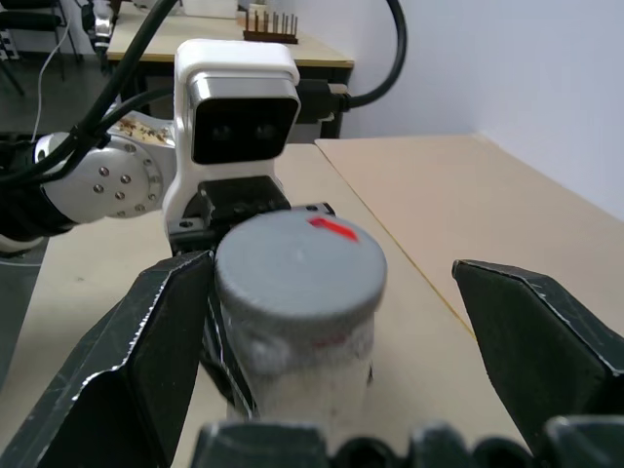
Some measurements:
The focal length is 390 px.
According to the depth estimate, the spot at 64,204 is 9.1 inches from the camera.
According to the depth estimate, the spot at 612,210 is 23.3 inches from the camera.
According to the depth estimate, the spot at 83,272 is 14.5 inches from the camera.
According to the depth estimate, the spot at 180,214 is 7.1 inches from the camera.
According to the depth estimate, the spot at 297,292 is 3.8 inches from the camera.
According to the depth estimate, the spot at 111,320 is 2.5 inches from the camera.
